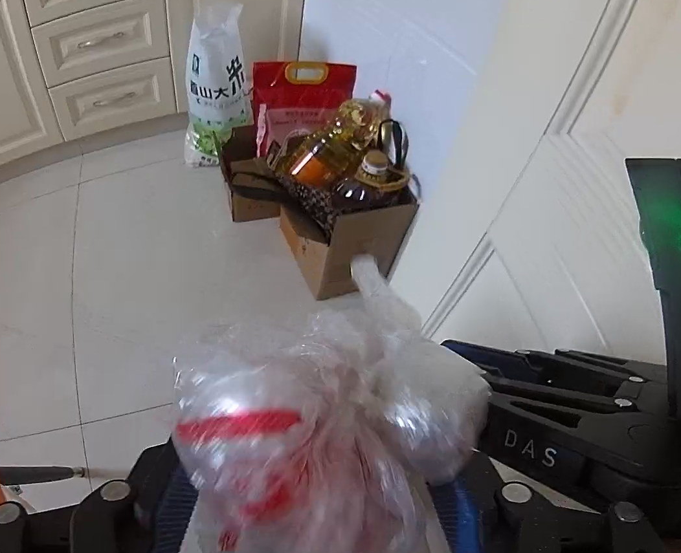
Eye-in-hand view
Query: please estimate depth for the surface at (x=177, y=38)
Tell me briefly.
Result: Looks like 1.028 meters.
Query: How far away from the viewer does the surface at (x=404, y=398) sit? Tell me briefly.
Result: That's 0.098 meters.
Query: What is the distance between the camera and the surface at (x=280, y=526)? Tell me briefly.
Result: Roughly 0.078 meters.
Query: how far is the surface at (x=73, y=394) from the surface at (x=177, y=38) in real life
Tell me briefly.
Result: Roughly 1.061 meters in a straight line.
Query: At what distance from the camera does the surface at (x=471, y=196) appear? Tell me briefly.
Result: It's 0.517 meters away.
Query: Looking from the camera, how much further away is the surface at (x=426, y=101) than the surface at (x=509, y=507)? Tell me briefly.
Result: Just about 0.663 meters.
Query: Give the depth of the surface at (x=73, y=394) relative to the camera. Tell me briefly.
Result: Its depth is about 0.737 meters.
